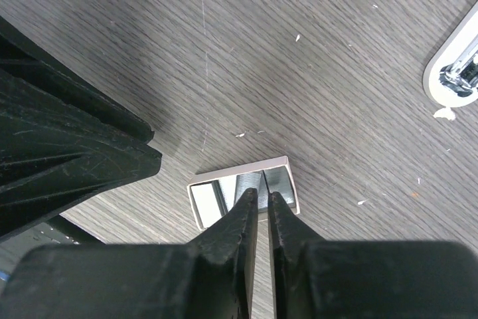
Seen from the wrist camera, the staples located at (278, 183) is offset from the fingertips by 0.9cm to the right.
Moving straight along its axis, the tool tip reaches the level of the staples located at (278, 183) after 0.8cm.
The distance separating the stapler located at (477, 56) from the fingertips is 11.6cm.
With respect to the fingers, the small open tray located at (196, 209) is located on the left.
